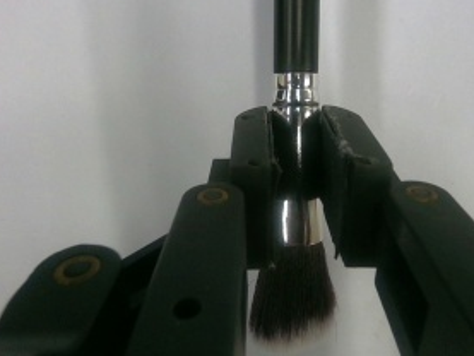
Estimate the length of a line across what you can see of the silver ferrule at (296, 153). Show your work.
Physical size ≈ 4.2 cm
Edge pixels: (295, 72), (298, 245)
Size in pixels = √((298 - 295)² + (245 - 72)²) = 173 px
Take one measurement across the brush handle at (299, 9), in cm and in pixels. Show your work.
Physical size ≈ 1.1 cm
Edge pixels: (274, 9), (319, 9)
Size in pixels = 319 - 274 = 45 px
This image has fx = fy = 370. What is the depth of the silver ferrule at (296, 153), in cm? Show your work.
Depth = focal length · physical size / size in pixels = 370 · 4.2 / 173 = 9.0 cm
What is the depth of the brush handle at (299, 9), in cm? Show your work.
Depth = focal length · physical size / size in pixels = 370 · 1.1 / 45 = 9.0 cm
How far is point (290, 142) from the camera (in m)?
0.09
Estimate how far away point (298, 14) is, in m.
0.09
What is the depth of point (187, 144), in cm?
13.9
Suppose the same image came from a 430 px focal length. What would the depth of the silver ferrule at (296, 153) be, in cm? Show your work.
Depth = focal length · physical size / size in pixels = 430 · 4.2 / 173 = 10.4 cm
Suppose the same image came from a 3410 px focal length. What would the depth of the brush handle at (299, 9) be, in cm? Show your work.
Depth = focal length · physical size / size in pixels = 3410 · 1.1 / 45 = 83.4 cm
